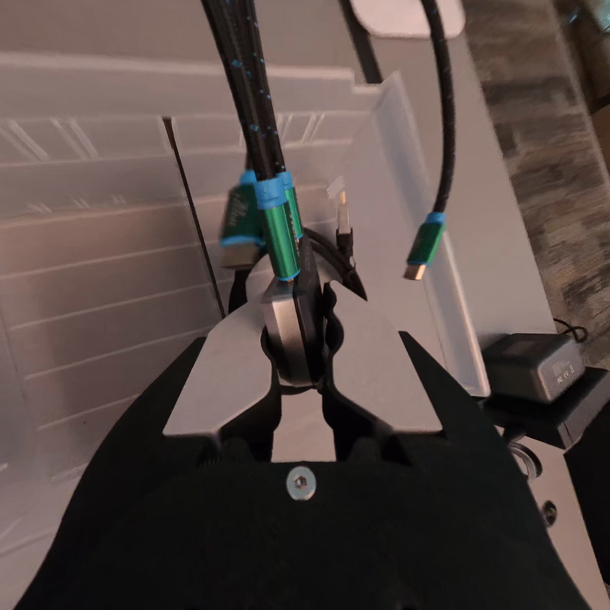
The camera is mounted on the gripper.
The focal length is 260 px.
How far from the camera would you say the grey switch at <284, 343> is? Around 9.3 centimeters
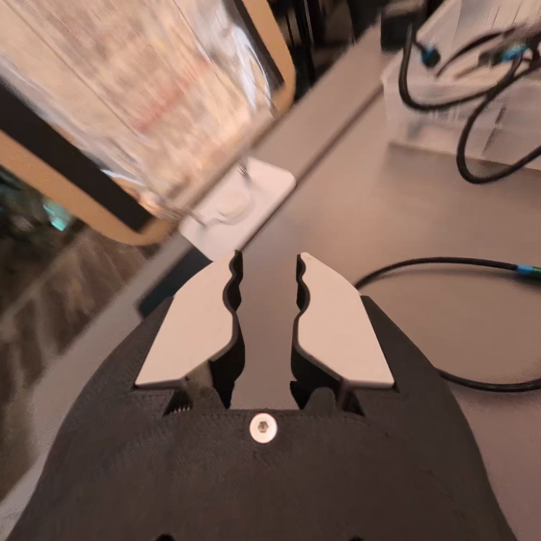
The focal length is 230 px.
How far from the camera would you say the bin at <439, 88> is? Around 27.8 centimeters
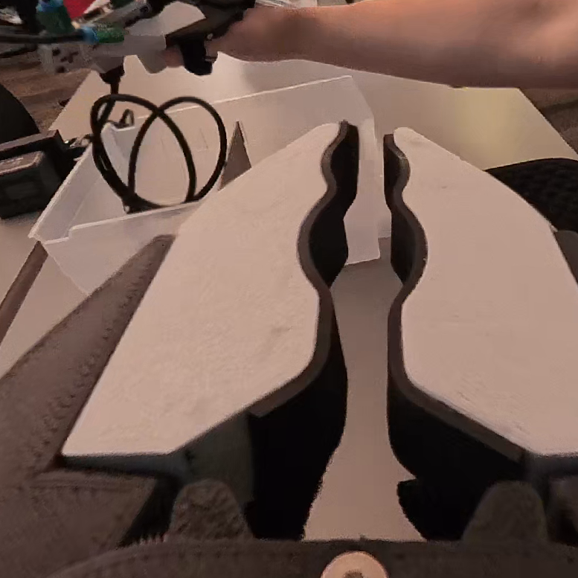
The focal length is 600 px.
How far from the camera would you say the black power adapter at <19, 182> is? Around 76.1 centimeters
